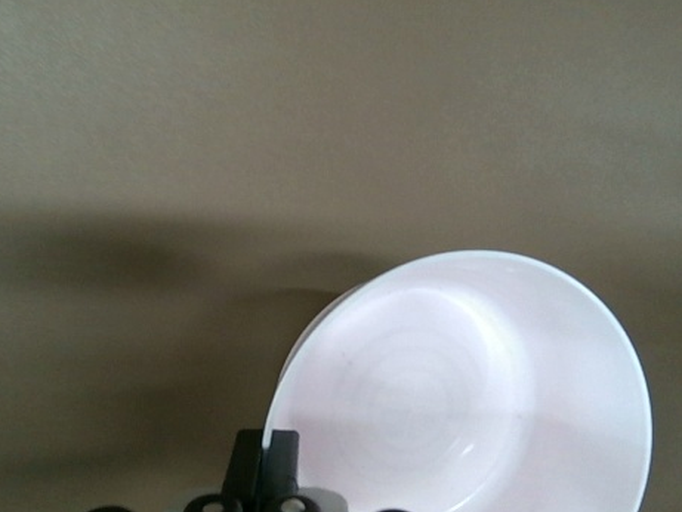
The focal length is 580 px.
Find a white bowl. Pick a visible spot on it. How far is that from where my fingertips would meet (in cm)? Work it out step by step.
Where the fingertips would meet: at (266, 464), depth ≈ 16.4 cm
White bowl: at (466, 392), depth ≈ 20.4 cm
Ahead = object depth − fingertip depth = 20.4 − 16.4 = 4.0 cm
Right of the fingertips ≈ 6.9 cm
Down from the fingertips ≈ -1.0 cm
Total distance = √(ahead² + right² + down²) = √(4.0² + 6.9² + (-1.0)²) = 8.0 cm
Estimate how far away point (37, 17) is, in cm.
21.4
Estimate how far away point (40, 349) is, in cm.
23.6
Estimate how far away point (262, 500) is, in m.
0.13
